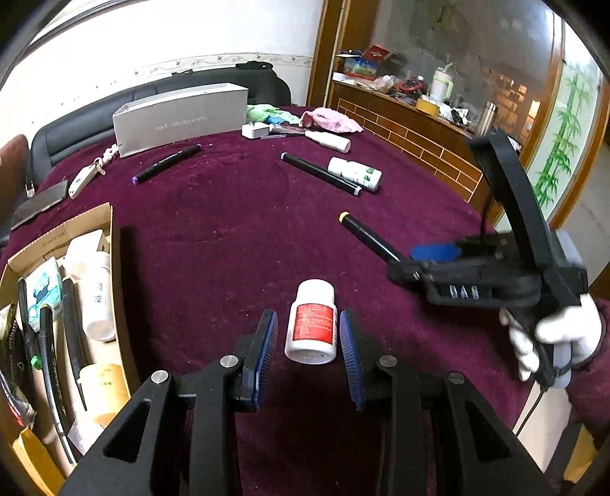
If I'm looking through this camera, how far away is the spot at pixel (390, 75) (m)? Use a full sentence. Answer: From the lens, the spot at pixel (390, 75) is about 1.013 metres away.
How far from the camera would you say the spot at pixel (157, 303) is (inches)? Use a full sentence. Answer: Along the camera's viewing axis, the spot at pixel (157, 303) is 6.6 inches out.
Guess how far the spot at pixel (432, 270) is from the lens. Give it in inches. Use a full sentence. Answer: In camera coordinates, the spot at pixel (432, 270) has a depth of 6.3 inches.
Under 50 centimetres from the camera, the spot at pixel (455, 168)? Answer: No
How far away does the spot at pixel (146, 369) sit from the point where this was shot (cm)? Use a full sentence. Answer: The range from the camera to the spot at pixel (146, 369) is 12.7 centimetres.
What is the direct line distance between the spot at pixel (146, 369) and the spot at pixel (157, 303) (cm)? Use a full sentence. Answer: The estimated distance from the spot at pixel (157, 303) to the spot at pixel (146, 369) is 5.9 centimetres.
